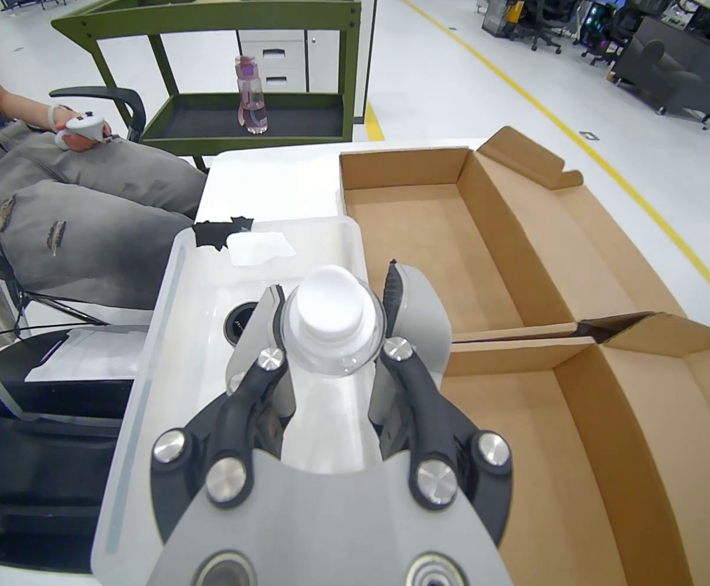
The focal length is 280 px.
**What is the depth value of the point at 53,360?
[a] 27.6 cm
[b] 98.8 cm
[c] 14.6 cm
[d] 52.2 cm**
[d] 52.2 cm

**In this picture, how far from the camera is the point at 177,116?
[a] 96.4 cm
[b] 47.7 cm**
[a] 96.4 cm

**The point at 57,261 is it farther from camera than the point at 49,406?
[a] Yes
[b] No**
[b] No

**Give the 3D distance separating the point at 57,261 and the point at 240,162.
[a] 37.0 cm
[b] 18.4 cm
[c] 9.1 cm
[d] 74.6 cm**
[a] 37.0 cm

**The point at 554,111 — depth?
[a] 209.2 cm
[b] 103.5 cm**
[a] 209.2 cm

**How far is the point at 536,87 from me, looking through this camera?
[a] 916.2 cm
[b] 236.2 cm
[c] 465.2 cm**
[b] 236.2 cm

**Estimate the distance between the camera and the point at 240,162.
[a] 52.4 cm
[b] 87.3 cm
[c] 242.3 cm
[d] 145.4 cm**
[a] 52.4 cm

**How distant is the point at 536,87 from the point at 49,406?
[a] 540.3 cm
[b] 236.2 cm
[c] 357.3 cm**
[c] 357.3 cm

